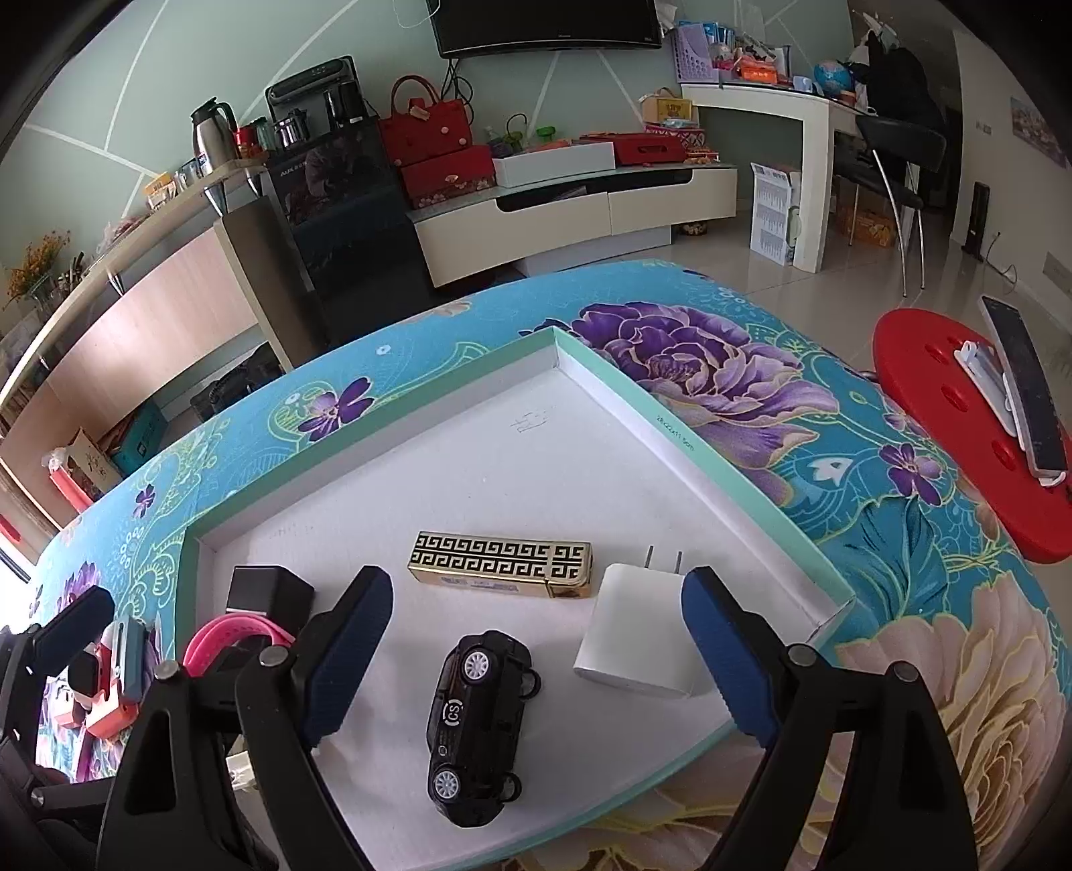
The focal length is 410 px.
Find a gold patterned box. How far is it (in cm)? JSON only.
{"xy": [556, 569], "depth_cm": 16.1}
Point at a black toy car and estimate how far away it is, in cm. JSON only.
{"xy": [489, 679], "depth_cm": 12.1}
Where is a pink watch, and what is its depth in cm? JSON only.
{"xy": [225, 630], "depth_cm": 13.6}
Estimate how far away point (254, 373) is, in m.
0.916
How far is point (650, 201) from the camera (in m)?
1.231
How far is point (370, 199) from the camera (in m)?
0.897
